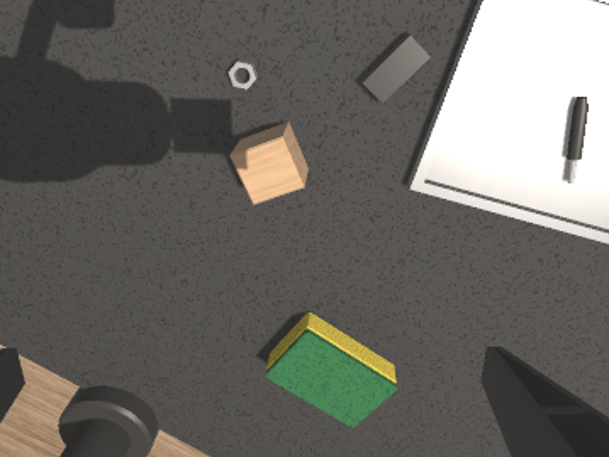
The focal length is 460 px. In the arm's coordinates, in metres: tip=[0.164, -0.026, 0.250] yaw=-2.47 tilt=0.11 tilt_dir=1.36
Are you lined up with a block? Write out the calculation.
Block: pixel (396, 68)
Where the gripper would land: (317, 104)
Error right in the picture ~ 0.049 m
Error up in the picture ~ 0.026 m
Picture right, in the arm's axes = (cos(yaw), sin(yaw)) = (cos(-2.47), sin(-2.47)) = (-0.783, -0.622)
Picture up, in the arm's axes = (-sin(yaw), cos(yaw)) = (0.622, -0.783)
Move = error right * picture right + error up * picture up = 0.049 * (-0.783, -0.622) + 0.026 * (0.622, -0.783) = (-0.022, -0.051) m
Target = tip + move = (0.164, -0.026) + (-0.022, -0.051) = (0.142, -0.077) m
Length of the move = sqrt((-0.022)**2 + (-0.051)**2) = 0.056 m
Lined up (within 0.02 m)? 0.056 >= 0.02, so no
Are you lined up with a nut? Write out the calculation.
Nut: pixel (236, 78)
Where the gripper would land: (317, 104)
Error right in the picture ~ -0.053 m
Error up in the picture ~ 0.017 m
Picture right, in the arm's axes = (cos(yaw), sin(yaw)) = (cos(-2.47), sin(-2.47)) = (-0.783, -0.622)
Picture up, in the arm's axes = (-sin(yaw), cos(yaw)) = (0.622, -0.783)
Move = error right * picture right + error up * picture up = -0.053 * (-0.783, -0.622) + 0.017 * (0.622, -0.783) = (0.052, 0.020) m
Target = tip + move = (0.164, -0.026) + (0.052, 0.020) = (0.216, -0.006) m
Length of the move = sqrt(0.052**2 + 0.020**2) = 0.056 m
Lined up (within 0.02 m)? 0.056 >= 0.02, so no
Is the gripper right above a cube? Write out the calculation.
Cube: pixel (270, 163)
Where the gripper would land: (317, 104)
Error right in the picture ~ -0.027 m
Error up in the picture ~ -0.031 m
Picture right, in the arm's axes = (cos(yaw), sin(yaw)) = (cos(-2.47), sin(-2.47)) = (-0.783, -0.622)
Picture up, in the arm's axes = (-sin(yaw), cos(yaw)) = (0.622, -0.783)
Move = error right * picture right + error up * picture up = -0.027 * (-0.783, -0.622) + (-0.031) * (0.622, -0.783) = (0.002, 0.041) m
Target = tip + move = (0.164, -0.026) + (0.002, 0.041) = (0.166, 0.015) m
Length of the move = sqrt(0.002**2 + 0.041**2) = 0.041 m
Lined up (within 0.02 m)? 0.041 >= 0.02, so no
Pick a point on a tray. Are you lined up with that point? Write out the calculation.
Tray: pixel (538, 82)
Where the gripper would land: (317, 104)
Error right in the picture ~ 0.141 m
Error up in the picture ~ 0.018 m
Picture right, in the arm's axes = (cos(yaw), sin(yaw)) = (cos(-2.47), sin(-2.47)) = (-0.783, -0.622)
Picture up, in the arm's axes = (-sin(yaw), cos(yaw)) = (0.622, -0.783)
Move = error right * picture right + error up * picture up = 0.141 * (-0.783, -0.622) + 0.018 * (0.622, -0.783) = (-0.099, -0.102) m
Target = tip + move = (0.164, -0.026) + (-0.099, -0.102) = (0.065, -0.128) m
Length of the move = sqrt((-0.099)**2 + (-0.102)**2) = 0.142 m
Lined up (within 0.02 m)? 0.142 >= 0.02, so no
